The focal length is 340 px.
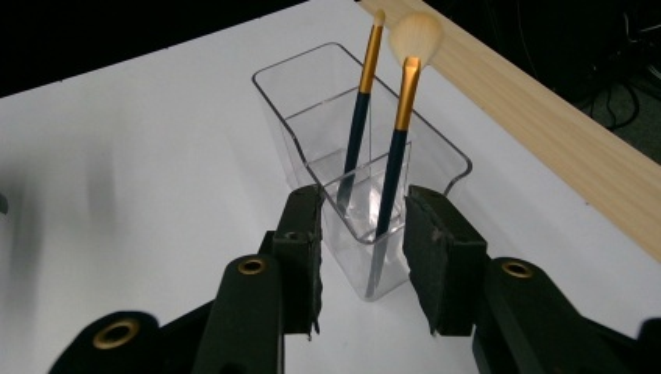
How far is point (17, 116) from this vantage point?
1.203 ft

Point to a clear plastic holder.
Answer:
(437, 159)

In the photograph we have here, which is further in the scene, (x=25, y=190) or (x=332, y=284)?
(x=25, y=190)

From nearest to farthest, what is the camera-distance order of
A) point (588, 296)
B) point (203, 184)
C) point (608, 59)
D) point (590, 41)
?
1. point (588, 296)
2. point (203, 184)
3. point (590, 41)
4. point (608, 59)

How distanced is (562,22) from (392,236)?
57.23 inches

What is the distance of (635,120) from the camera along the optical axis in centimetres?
128.7

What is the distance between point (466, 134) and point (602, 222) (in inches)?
4.73

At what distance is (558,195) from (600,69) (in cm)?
138.8

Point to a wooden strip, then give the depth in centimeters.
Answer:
[544, 133], 33.0 centimeters

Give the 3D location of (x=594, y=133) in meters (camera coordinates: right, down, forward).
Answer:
(0.256, -0.052, 0.326)

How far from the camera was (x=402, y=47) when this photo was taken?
0.538 feet

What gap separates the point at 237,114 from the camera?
0.342 meters

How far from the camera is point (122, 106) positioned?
1.197 ft

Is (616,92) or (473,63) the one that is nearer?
(473,63)

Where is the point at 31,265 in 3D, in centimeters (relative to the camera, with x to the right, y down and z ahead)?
(-23.1, 6.1, 26.0)

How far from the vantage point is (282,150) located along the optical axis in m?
0.220

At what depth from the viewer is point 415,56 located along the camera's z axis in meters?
0.162

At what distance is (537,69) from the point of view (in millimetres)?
1354

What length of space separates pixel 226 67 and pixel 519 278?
39.3 centimetres
